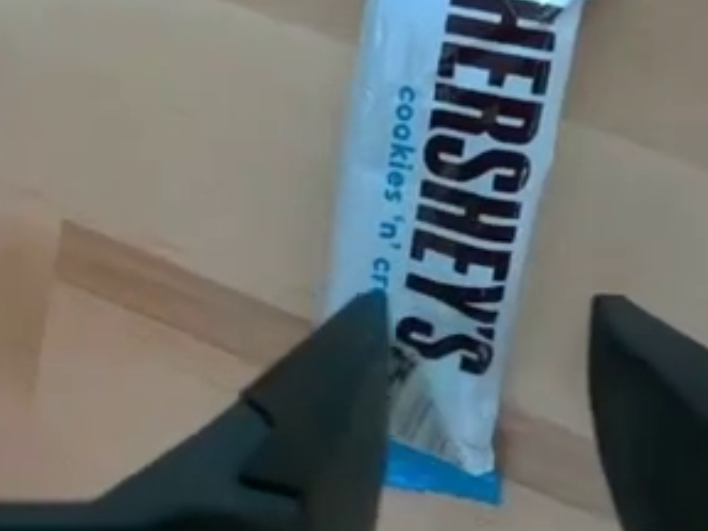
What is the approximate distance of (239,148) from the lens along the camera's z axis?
5.04 inches

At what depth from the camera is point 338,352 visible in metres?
0.087

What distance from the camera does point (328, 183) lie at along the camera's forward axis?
0.124 m

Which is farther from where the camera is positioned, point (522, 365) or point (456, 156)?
point (522, 365)

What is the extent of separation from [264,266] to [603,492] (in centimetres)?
6.4

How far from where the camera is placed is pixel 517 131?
9.8 cm

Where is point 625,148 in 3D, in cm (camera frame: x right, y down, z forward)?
(3.8, -1.6, 10.7)

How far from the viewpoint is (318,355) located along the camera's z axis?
0.087m

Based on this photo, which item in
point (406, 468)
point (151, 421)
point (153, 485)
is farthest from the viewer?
point (151, 421)

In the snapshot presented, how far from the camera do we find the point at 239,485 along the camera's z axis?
0.063 metres

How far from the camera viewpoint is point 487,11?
0.312 ft

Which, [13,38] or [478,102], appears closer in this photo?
[478,102]

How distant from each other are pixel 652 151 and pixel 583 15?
0.068 feet

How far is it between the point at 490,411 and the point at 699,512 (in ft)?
0.147

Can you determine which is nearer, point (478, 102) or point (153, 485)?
point (153, 485)

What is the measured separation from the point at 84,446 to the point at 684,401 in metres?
0.119

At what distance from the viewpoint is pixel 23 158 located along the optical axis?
143 millimetres

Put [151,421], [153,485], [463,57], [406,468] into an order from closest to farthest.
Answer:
[153,485], [463,57], [406,468], [151,421]

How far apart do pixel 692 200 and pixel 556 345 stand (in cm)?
2.9

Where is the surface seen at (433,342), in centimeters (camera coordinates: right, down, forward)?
(1.1, 1.0, 10.9)

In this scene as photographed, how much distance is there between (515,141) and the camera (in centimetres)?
9.8

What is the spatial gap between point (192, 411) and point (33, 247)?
41mm

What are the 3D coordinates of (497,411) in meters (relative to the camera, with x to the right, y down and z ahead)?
(0.023, 0.023, 0.125)
